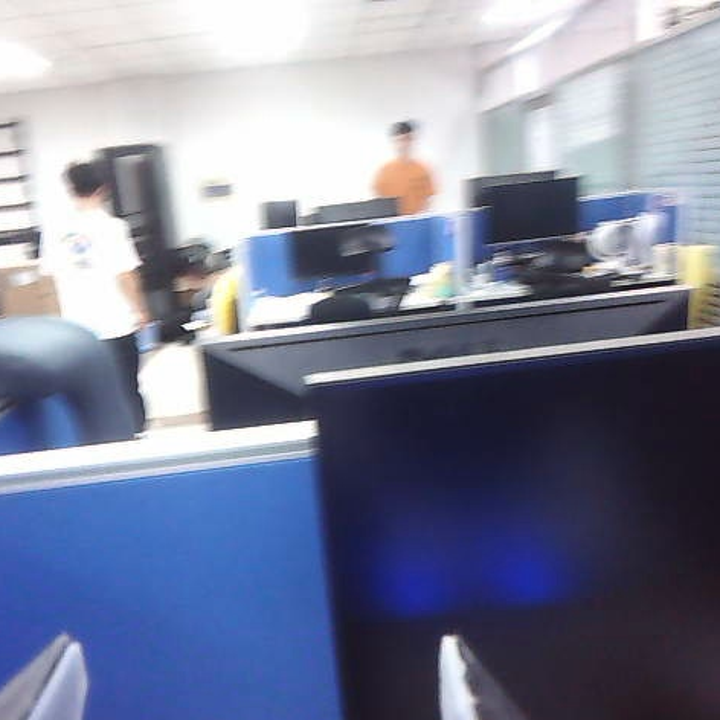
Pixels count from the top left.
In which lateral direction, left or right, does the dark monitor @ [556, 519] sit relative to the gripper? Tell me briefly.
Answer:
Relative to my fingers, the dark monitor @ [556, 519] is on my right.
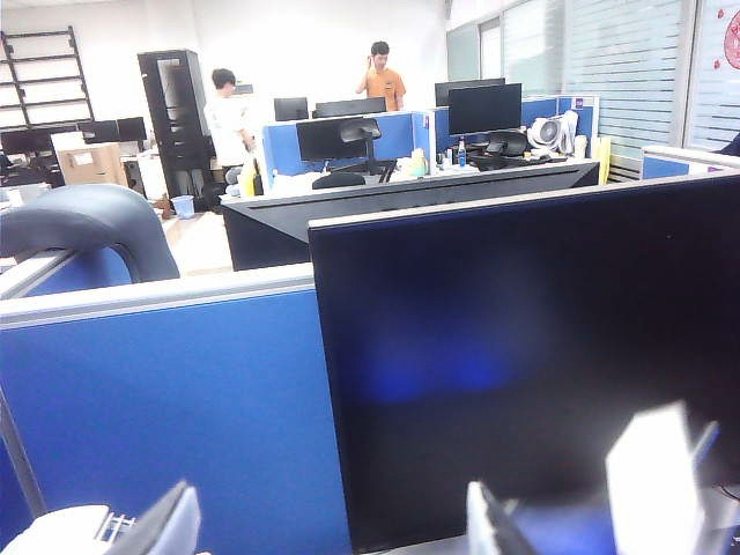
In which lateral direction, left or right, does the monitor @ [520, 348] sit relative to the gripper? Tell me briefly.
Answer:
Relative to my fingers, the monitor @ [520, 348] is on my right.
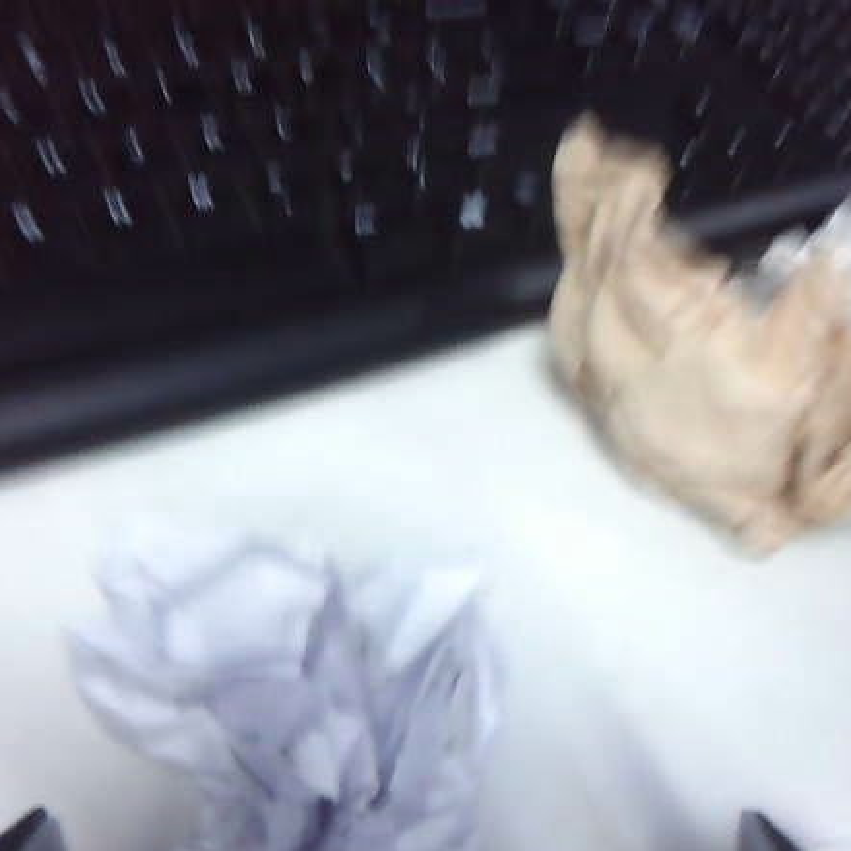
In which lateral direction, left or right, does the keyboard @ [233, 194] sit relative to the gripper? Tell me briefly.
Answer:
Relative to my fingers, the keyboard @ [233, 194] is on my left.
